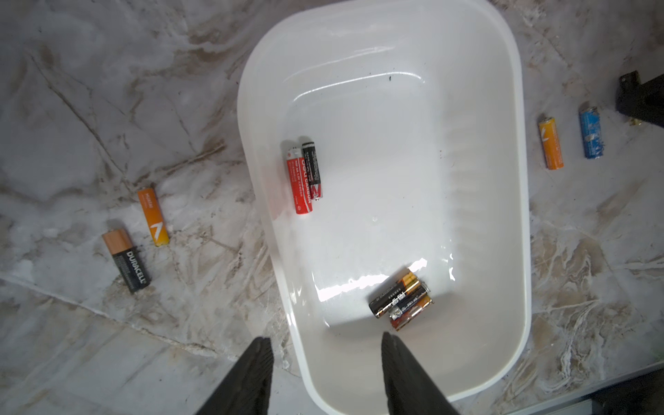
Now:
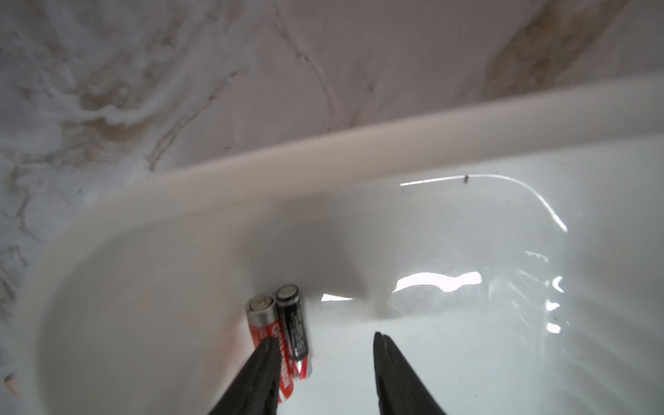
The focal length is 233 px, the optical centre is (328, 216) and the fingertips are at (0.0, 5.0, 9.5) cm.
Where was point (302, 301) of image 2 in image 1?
[315, 151]
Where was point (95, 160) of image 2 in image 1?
[193, 73]
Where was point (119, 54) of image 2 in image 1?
[217, 15]
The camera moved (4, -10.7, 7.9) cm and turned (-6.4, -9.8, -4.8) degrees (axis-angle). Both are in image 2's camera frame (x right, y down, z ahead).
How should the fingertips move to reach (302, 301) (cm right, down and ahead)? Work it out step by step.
In image 1: (315, 151)
Lens distortion: small, but non-square pixels can throw off triangulation
Depth by eye ≈ 11.0 cm
Right of the camera ≈ -1.2 cm
Down from the camera ≈ 3.7 cm
From the fingertips = (right, down, depth) - fingertips = (-1.2, 3.7, 11.0) - (0.0, 5.0, 9.5) = (-1.2, -1.3, 1.5) cm
Between the fingers? no
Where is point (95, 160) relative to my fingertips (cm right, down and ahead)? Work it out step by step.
In image 1: (193, 73)
Lens distortion: small
With the camera's turn undone = (193, 73) rotated by (6.4, 9.8, 4.8) degrees = (247, 38)
Parallax in x = 247 - 95 = 152 px
Pixels from centre = 247 - 328 = -81 px
Depth = (focal length · move right - pixels from centre · move ahead) / parallax = (233 · 4 - (-81) · 7.9) / 152 = (932 - (-639.9)) / 152 = 1571.9 / 152 = 10.3 cm
Right of the camera ≈ -10.3 cm
Down from the camera ≈ -2.3 cm
From the fingertips = (right, down, depth) - fingertips = (-10.3, -2.3, 10.3) - (0.0, 5.0, 9.5) = (-10.3, -7.3, 0.8) cm
Between the fingers? no
